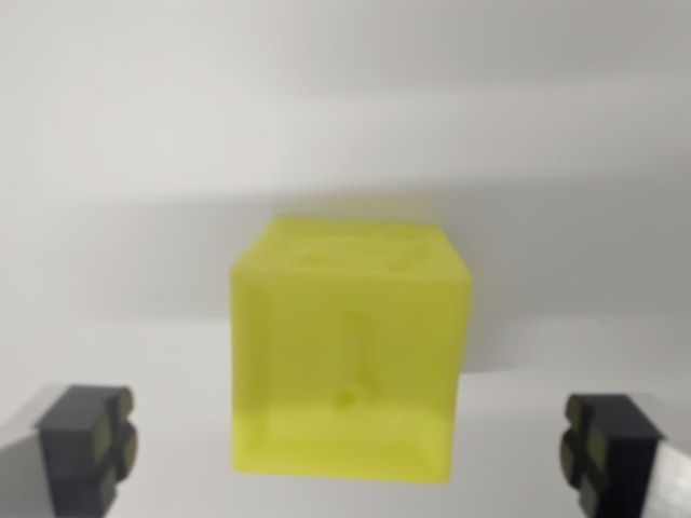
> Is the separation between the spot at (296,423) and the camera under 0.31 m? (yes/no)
yes
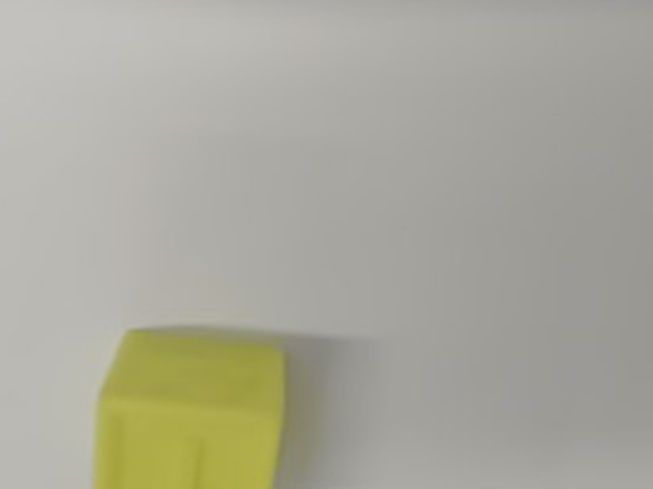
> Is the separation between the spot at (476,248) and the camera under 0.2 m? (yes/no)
no
